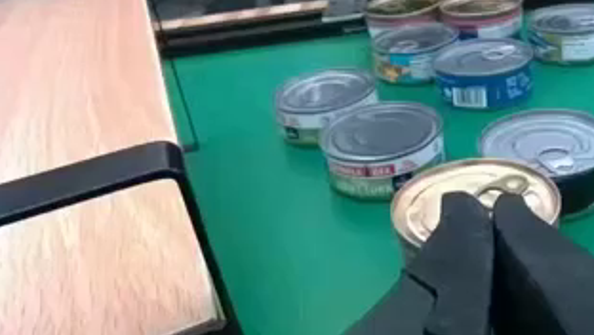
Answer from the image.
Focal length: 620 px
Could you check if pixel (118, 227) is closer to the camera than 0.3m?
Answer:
yes
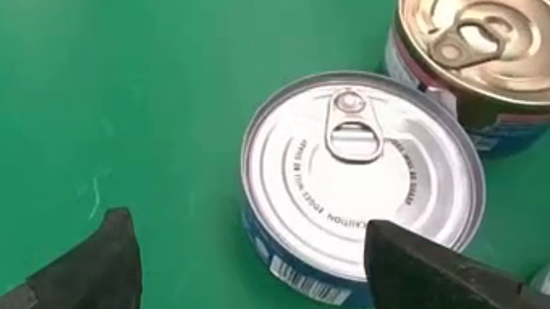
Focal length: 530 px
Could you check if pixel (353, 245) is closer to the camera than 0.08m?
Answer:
no
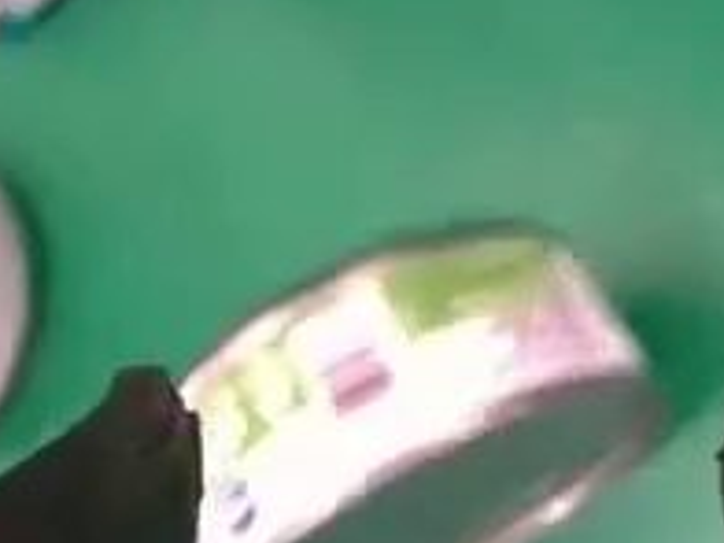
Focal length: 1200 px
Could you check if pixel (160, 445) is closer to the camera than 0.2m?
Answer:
yes
